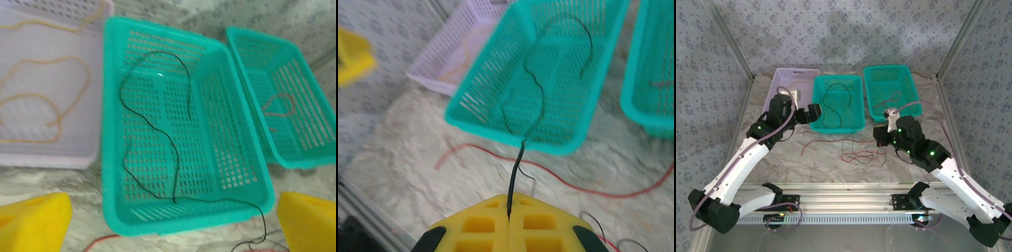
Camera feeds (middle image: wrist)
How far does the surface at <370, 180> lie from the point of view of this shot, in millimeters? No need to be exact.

545 mm.

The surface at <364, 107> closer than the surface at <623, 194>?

No.

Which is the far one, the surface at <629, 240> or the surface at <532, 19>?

The surface at <532, 19>.

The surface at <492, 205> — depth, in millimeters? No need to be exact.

81 mm.

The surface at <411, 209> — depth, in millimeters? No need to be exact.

442 mm.

